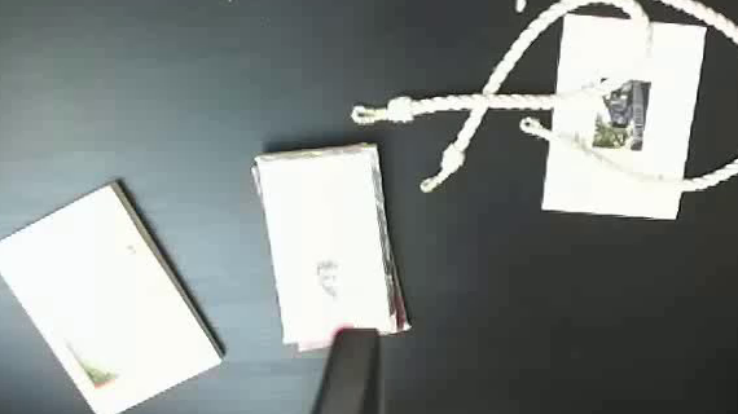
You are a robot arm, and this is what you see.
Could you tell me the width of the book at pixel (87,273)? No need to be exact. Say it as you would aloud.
Fourteen centimetres
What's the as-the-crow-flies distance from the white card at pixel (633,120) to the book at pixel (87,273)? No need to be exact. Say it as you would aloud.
Fifty-three centimetres
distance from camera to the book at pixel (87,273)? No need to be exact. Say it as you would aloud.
Eighty-eight centimetres
